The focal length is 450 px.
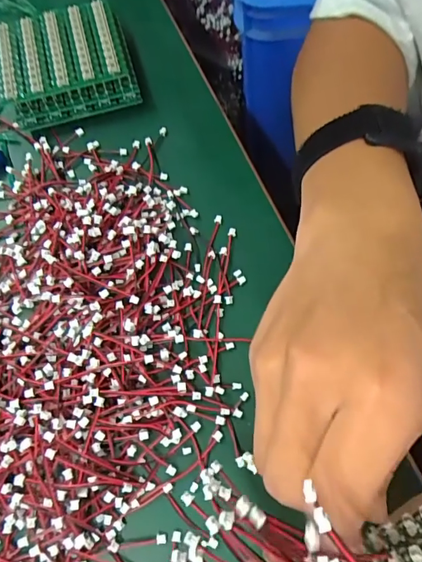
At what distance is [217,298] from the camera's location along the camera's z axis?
0.263 m

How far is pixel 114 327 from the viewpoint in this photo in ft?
0.837

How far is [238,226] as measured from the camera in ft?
0.939

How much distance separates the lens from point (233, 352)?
0.839 ft

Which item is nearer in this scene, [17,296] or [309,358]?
[309,358]

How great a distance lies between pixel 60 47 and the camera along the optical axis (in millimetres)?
311

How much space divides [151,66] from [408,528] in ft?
1.075

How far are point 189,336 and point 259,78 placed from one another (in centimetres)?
37.0

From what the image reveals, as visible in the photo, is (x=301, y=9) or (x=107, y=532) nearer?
(x=107, y=532)

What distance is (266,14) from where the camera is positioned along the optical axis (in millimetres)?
430

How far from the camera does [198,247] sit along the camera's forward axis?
0.281 m

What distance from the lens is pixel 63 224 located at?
0.899 feet

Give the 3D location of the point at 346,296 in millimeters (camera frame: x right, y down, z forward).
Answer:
(49, 5, 163)

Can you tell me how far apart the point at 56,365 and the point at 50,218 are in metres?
0.096

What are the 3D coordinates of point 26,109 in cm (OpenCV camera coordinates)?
(-12.9, -12.0, 30.9)

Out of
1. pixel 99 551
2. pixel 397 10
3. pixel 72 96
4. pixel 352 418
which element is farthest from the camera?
pixel 72 96

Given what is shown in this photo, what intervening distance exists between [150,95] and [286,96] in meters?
0.262

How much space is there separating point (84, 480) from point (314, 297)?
0.149 metres

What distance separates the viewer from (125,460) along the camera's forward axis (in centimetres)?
23.5

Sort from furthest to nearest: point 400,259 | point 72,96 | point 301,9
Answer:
point 301,9
point 72,96
point 400,259

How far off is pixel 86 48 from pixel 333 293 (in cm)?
25.9

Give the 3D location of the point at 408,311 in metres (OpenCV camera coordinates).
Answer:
(0.069, 0.010, 0.155)
